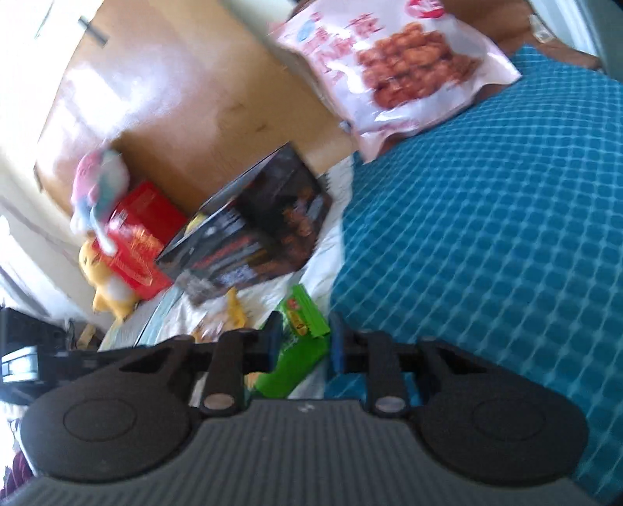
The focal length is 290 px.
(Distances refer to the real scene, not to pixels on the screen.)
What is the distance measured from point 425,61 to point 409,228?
187mm

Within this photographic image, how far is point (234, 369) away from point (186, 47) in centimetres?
46.7

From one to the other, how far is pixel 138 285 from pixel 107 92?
424 millimetres

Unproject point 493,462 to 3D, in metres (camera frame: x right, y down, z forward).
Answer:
(0.033, 0.037, 0.032)

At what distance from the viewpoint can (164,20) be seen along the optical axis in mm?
314

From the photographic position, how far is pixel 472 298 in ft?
0.386

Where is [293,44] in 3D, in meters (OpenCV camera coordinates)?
(-0.014, -0.266, 0.308)

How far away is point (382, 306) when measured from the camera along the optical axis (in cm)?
15.2

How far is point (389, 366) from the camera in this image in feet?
0.236

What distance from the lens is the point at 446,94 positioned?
237 millimetres

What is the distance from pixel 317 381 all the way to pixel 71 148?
729mm

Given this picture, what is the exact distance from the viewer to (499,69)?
0.212 meters

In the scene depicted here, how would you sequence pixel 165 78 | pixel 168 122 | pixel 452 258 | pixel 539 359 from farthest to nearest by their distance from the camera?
pixel 168 122 → pixel 165 78 → pixel 452 258 → pixel 539 359

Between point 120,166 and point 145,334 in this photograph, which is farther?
point 120,166

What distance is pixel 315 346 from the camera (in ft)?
0.460

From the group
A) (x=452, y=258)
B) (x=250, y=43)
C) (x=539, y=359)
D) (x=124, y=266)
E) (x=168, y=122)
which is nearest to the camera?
(x=539, y=359)

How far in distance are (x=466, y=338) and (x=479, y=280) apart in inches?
1.22

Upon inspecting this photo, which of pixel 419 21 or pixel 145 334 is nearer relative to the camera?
pixel 419 21

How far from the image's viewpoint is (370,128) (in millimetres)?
307

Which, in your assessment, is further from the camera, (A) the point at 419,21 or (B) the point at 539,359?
(A) the point at 419,21

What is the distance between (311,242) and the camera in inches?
10.51

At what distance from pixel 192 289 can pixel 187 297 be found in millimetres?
28

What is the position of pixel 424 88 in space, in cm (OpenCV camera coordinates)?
(12.1, -16.2, 24.2)
